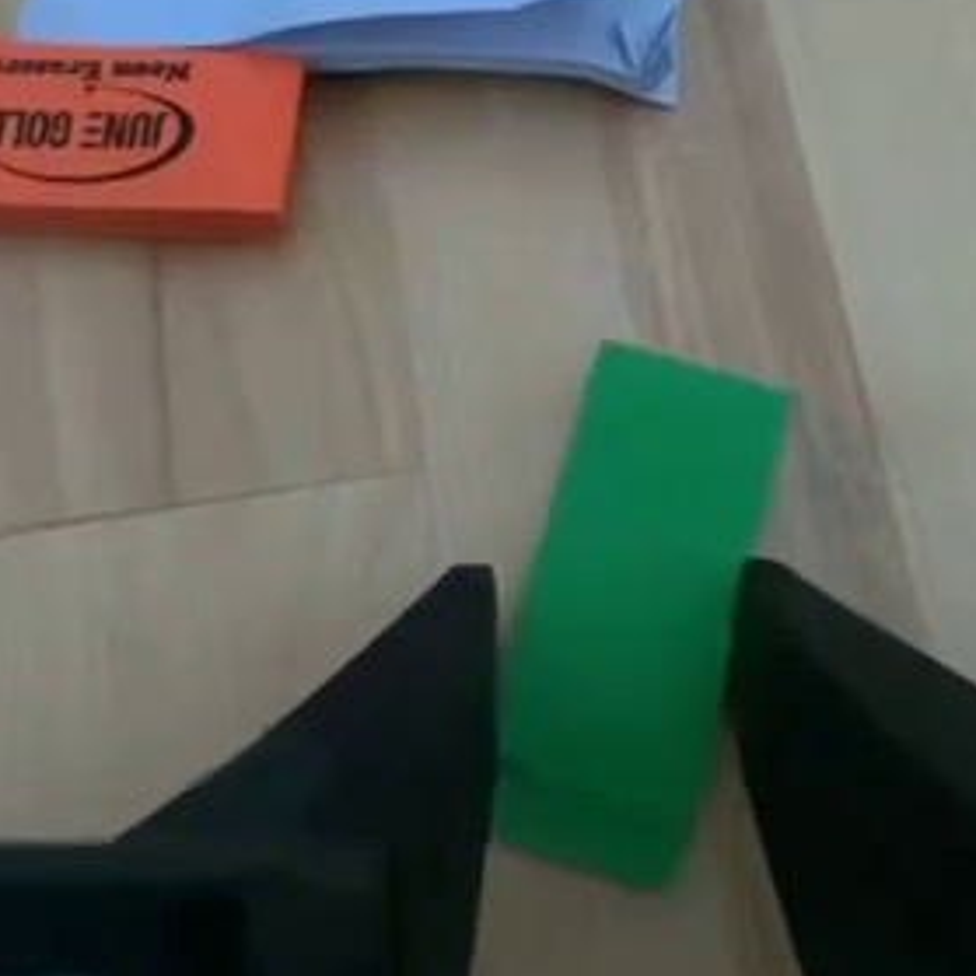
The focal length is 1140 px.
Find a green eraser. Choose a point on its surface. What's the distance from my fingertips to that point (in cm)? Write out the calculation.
Where the fingertips would meet: pixel (610, 605), depth ≈ 10.9 cm
Green eraser: pixel (613, 683), depth ≈ 10.6 cm
Forward = object depth − fingertip depth = 10.6 − 10.9 = -0.3 cm
Right of the fingertips ≈ 0.0 cm
Down from the fingertips ≈ 0.7 cm
Straight-line distance = √(forward² + right² + down²) = √((-0.3)² + 0.0² + 0.7²) = 0.8 cm
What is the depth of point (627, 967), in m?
0.104
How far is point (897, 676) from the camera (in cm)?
8.0
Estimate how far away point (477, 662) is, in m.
0.087
